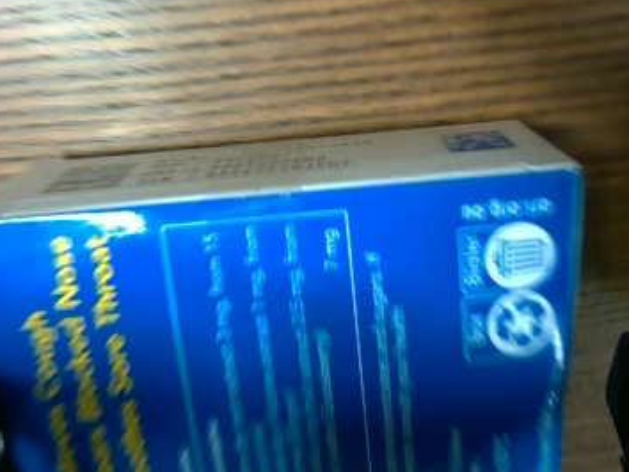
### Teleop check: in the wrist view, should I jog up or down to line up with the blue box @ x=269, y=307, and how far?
Up 0.8in

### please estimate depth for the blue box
~3.0in

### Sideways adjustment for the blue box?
Left 0.3in

